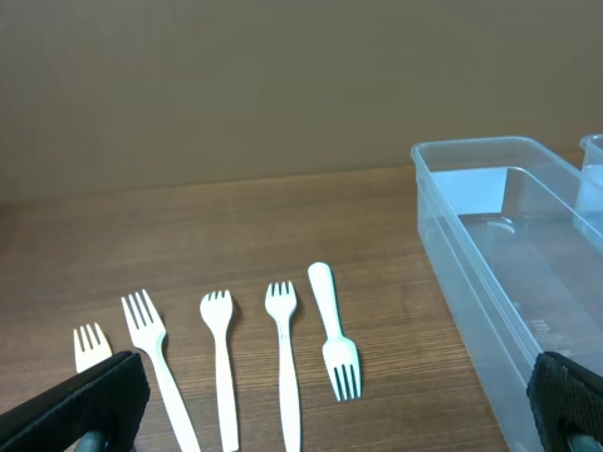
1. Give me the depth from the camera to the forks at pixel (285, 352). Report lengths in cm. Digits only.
32.9
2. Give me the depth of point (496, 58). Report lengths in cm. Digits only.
54.1
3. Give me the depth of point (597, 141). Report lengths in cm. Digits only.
39.0
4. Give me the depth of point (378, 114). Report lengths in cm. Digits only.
58.6
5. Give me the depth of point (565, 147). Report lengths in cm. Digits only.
61.3
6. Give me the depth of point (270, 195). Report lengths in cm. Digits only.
58.2
